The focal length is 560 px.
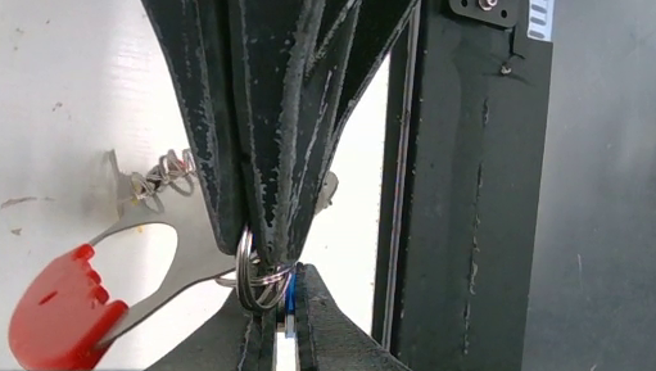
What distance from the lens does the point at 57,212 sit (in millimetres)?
300

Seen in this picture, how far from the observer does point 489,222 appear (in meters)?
0.45

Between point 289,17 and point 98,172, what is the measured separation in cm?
27.1

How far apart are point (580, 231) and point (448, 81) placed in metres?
0.20

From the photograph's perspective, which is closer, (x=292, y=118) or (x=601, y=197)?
(x=292, y=118)

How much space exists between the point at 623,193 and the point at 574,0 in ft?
0.60

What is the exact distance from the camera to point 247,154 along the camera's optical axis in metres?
0.09

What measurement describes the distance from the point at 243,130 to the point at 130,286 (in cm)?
26.7

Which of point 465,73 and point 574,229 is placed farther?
point 574,229

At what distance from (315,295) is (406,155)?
31.3 cm

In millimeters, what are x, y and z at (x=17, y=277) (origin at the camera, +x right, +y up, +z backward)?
(-170, -50, -291)

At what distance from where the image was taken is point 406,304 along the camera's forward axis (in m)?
0.42

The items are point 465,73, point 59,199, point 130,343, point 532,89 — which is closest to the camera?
point 59,199

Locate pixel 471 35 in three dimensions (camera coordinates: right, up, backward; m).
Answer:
(0.109, 0.114, -0.438)

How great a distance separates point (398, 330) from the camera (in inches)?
16.44

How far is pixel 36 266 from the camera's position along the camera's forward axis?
0.30 metres

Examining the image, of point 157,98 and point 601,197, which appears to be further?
point 601,197

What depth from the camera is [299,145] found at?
0.295ft

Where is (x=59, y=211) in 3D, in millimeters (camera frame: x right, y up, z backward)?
(-150, -14, -301)

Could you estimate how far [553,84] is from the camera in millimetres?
485

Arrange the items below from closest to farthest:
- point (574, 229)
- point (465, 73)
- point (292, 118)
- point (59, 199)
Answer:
point (292, 118) → point (59, 199) → point (465, 73) → point (574, 229)

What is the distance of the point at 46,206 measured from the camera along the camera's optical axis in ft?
0.98

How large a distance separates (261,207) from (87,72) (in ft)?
0.84
